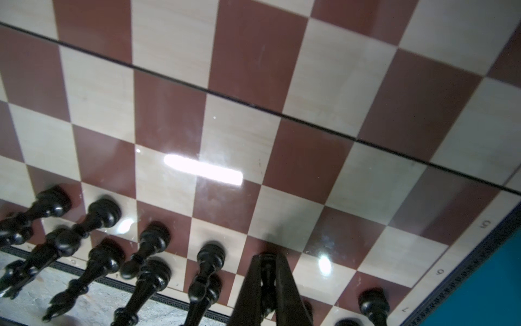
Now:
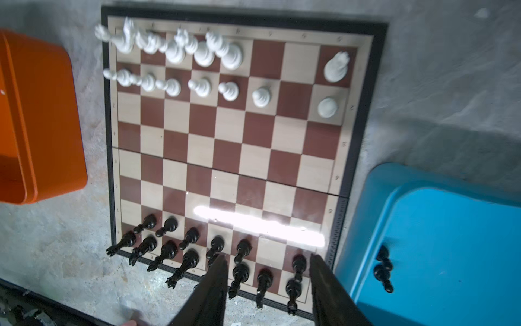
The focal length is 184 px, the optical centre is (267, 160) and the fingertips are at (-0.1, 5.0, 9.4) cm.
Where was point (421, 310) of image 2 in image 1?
out of view
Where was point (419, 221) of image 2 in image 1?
out of view
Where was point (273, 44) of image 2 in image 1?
out of view
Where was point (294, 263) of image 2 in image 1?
[364, 299]
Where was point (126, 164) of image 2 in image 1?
out of view
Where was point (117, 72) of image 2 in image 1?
out of view
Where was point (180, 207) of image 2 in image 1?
[123, 178]
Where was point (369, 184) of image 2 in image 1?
out of view
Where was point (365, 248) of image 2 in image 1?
out of view
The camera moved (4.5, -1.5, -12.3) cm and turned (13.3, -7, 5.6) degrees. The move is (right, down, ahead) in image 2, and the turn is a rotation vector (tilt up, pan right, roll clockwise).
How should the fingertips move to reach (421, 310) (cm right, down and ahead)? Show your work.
Match in image 1: out of view, so can't triangulate
Estimated depth ≈ 19.6 cm
Right of the camera ≈ 16.4 cm
Down from the camera ≈ 15.0 cm
Offset = (right, down, depth) - fingertips = (16.4, 15.0, 19.6) - (-0.1, 5.0, 9.4) = (16.5, 10.0, 10.2) cm
Between the fingers? no
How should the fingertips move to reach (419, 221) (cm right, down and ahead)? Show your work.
Match in image 1: out of view, so can't triangulate
Estimated depth ≈ 18.1 cm
Right of the camera ≈ 14.9 cm
Down from the camera ≈ 5.6 cm
Offset = (right, down, depth) - fingertips = (14.9, 5.6, 18.1) - (-0.1, 5.0, 9.4) = (15.0, 0.6, 8.7) cm
Between the fingers? no
